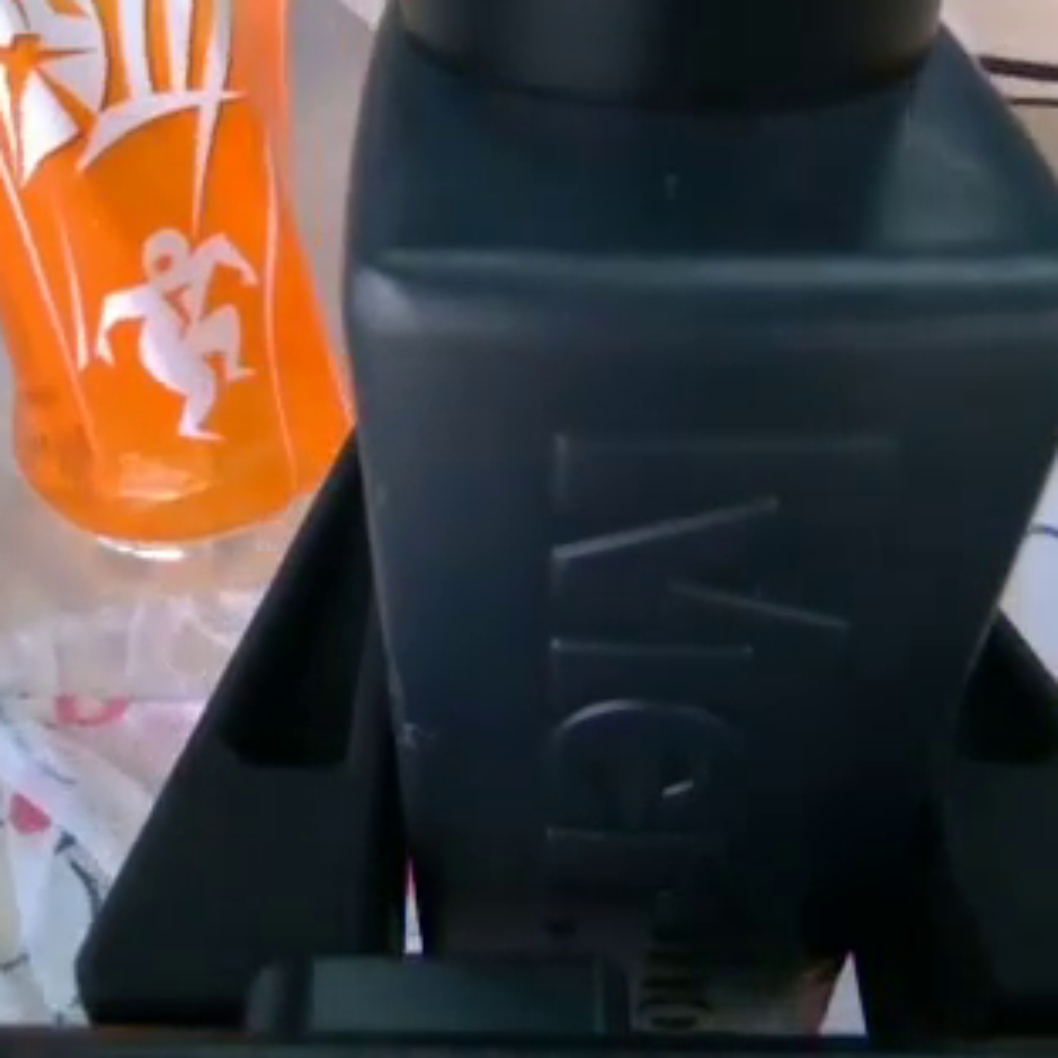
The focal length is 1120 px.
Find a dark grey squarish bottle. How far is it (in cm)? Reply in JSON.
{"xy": [728, 289], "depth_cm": 4.8}
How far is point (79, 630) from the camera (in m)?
0.21
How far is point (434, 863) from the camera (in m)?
0.08
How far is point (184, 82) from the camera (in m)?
0.17
